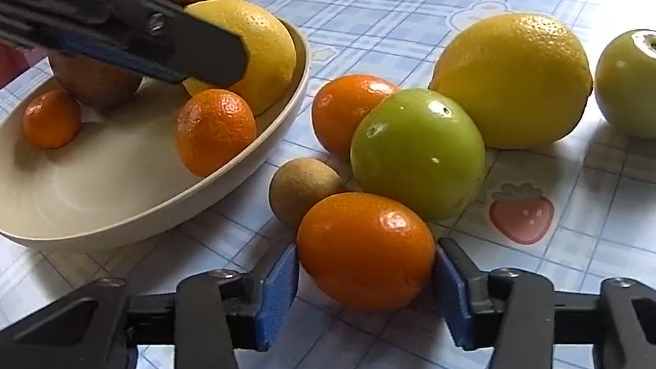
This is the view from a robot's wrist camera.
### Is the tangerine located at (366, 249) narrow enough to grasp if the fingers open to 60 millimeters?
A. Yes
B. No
A. Yes

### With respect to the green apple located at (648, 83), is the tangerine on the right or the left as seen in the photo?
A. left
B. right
A. left

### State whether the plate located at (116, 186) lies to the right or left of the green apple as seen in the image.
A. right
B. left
B. left

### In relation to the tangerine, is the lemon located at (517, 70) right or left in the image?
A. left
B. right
B. right

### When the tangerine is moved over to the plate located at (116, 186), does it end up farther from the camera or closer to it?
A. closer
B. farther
B. farther

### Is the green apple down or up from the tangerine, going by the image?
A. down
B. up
B. up

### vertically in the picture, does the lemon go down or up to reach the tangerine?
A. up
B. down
B. down

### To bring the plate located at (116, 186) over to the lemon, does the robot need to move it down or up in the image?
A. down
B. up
B. up

